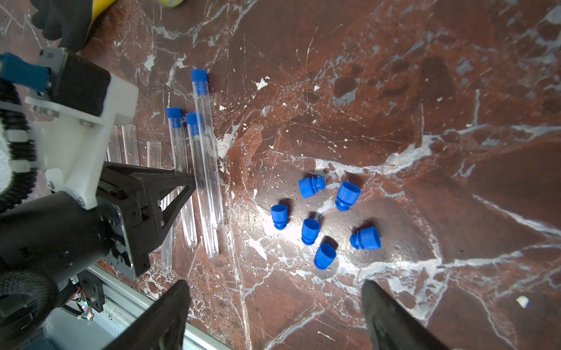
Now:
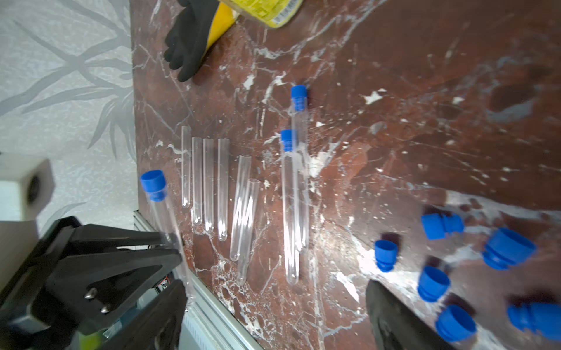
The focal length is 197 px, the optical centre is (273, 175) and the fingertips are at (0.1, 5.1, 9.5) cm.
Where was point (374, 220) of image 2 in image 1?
[271, 190]
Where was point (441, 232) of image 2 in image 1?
[310, 191]
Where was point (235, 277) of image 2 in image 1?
[160, 268]
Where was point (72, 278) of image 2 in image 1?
out of view
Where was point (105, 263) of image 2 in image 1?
out of view
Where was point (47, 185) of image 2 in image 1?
out of view
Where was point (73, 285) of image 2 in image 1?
out of view
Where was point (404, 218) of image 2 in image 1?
[291, 185]
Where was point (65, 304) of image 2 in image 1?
out of view
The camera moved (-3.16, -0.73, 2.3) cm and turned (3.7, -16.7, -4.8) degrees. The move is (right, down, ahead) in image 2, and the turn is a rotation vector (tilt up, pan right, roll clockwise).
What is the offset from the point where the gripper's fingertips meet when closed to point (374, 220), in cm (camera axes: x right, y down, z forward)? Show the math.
Same point in image 1: (271, 190)
Lens distortion: small
Corrected for the turn = (271, 190) rotated by (-3.7, 16.7, 4.8) degrees = (328, 206)
Parallax in x = 328 - 374 = -46 px
Pixels from centre = 328 - 273 = 55 px
Depth = (focal length * move right - pixels from centre * move ahead) / parallax = (197 * (-3.16) - 55 * 2.3) / (-46) = (-622.52 - 126.5) / (-46) = -749.02 / (-46) = 16.3 cm
Right of the camera: about 8.3 cm
Down from the camera: about 3.4 cm
Offset = (right, down, depth) - fingertips = (8.3, 3.4, 16.3) - (0.1, 5.1, 9.5) = (8.2, -1.7, 6.8) cm
Would closing now pinch that exact spot? no
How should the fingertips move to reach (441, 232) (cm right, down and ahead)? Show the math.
Same point in image 1: (310, 191)
Lens distortion: small
Corrected for the turn = (310, 191) rotated by (-3.7, 16.7, 4.8) degrees = (373, 212)
Parallax in x = 373 - 441 = -68 px
Pixels from centre = 373 - 273 = 100 px
Depth = (focal length * move right - pixels from centre * move ahead) / parallax = (197 * (-3.16) - 100 * 2.3) / (-68) = (-622.52 - 230) / (-68) = -852.52 / (-68) = 12.5 cm
Right of the camera: about 10.6 cm
Down from the camera: about 3.3 cm
Offset = (right, down, depth) - fingertips = (10.6, 3.3, 12.5) - (0.1, 5.1, 9.5) = (10.5, -1.8, 3.0) cm
Would closing now pinch that exact spot? no
